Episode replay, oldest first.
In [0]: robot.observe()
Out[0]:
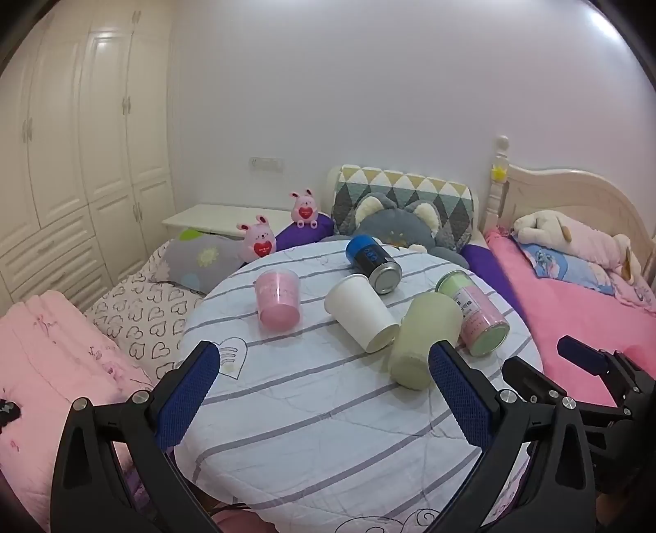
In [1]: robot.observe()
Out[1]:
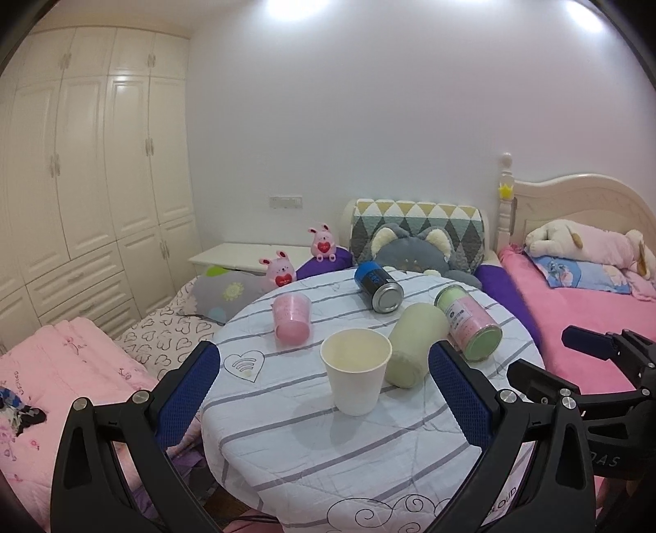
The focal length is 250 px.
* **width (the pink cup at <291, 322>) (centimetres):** 5.7
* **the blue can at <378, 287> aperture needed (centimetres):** 5.6
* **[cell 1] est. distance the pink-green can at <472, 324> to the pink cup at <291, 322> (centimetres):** 26.0
